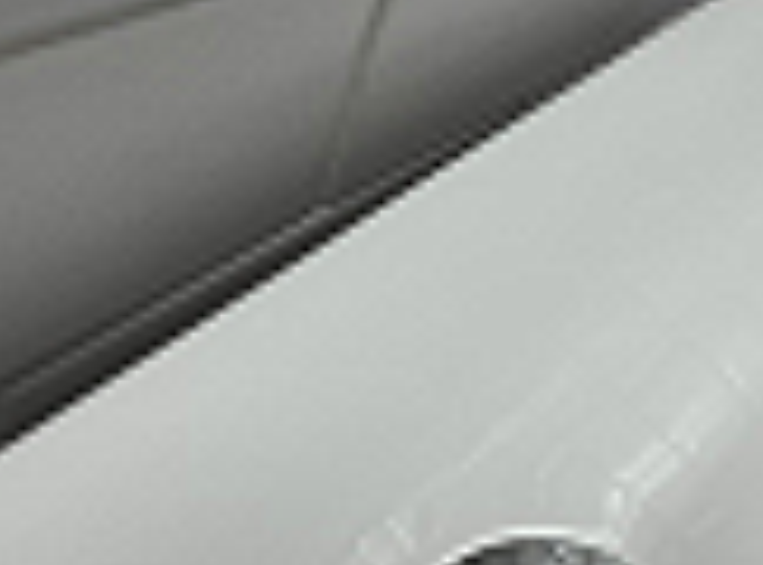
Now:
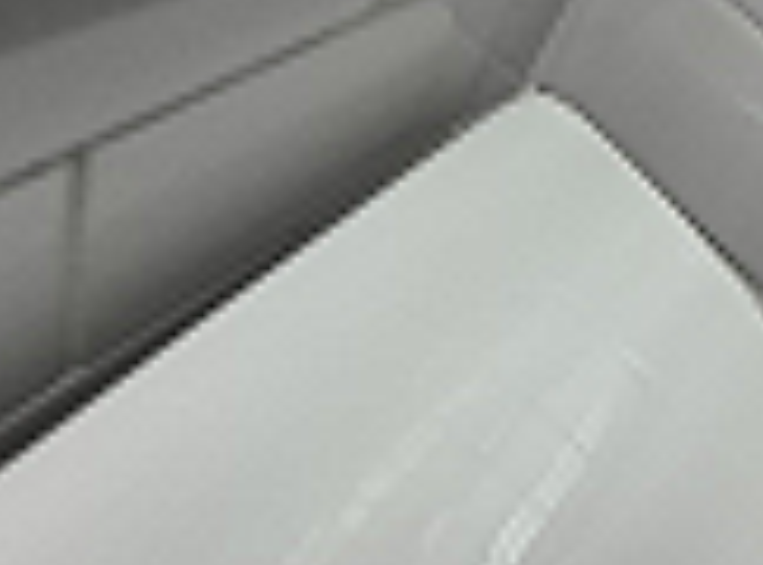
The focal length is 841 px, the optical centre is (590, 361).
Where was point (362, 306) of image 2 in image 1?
[606, 163]
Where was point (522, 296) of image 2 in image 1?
[755, 175]
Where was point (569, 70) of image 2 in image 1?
out of view
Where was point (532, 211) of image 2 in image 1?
[759, 96]
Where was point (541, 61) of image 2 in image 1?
out of view
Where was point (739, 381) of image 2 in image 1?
out of view
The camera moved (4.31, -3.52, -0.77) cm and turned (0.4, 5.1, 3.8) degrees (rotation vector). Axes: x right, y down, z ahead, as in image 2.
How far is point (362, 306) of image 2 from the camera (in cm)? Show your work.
Match in image 1: (606, 163)
Lens distortion: small
Without the rotation = (606, 163) rotated by (-0.4, -5.1, -3.8) degrees = (518, 170)
Disparity in x = 518 - 362 = 156 px
Pixels from centre = 518 - 590 = -72 px
Depth = (focal length · move right - pixels from centre · move ahead) / disparity = (841 · 4.31 - (-72) · (-0.77)) / 156 = (3624.71 - 55.44) / 156 = 3569.27 / 156 = 22.9 cm
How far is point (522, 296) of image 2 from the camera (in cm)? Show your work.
Match in image 1: (755, 175)
Lens distortion: small
Without the rotation = (755, 175) rotated by (-0.4, -5.1, -3.8) degrees = (666, 176)
Disparity in x = 666 - 522 = 144 px
Pixels from centre = 666 - 590 = 76 px
Depth = (focal length · move right - pixels from centre · move ahead) / disparity = (841 · 4.31 - 76 · (-0.77)) / 144 = (3624.71 - (-58.52)) / 144 = 3683.23 / 144 = 25.6 cm
